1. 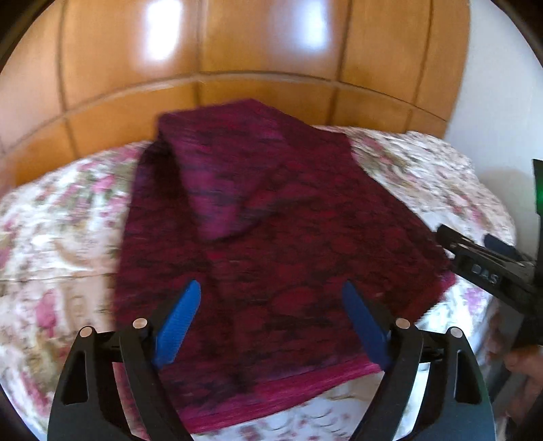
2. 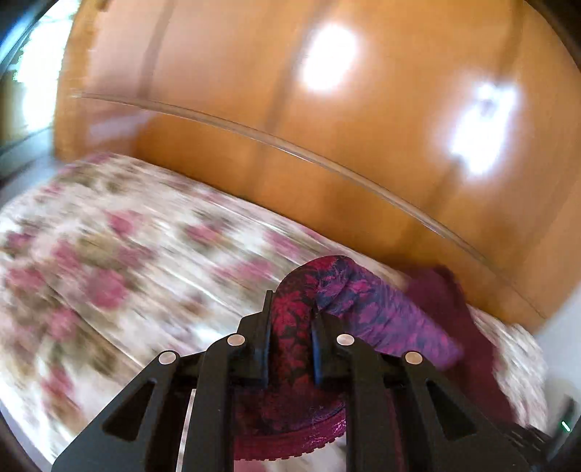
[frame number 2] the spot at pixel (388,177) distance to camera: 41.4 cm.
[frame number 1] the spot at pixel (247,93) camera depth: 45.1 cm.
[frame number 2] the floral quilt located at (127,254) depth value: 25.5 cm.
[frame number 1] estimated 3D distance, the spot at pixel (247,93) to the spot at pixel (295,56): 16.2 cm.
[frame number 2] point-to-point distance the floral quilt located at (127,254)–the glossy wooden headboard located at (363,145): 44.6 cm.
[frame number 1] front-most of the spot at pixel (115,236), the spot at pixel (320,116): The spot at pixel (115,236).
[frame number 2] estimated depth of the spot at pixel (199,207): 37.1 cm.
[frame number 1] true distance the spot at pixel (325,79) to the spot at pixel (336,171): 39.5 cm.
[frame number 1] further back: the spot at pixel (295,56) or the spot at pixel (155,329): The spot at pixel (295,56).
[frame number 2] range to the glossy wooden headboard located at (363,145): 39.2 cm.
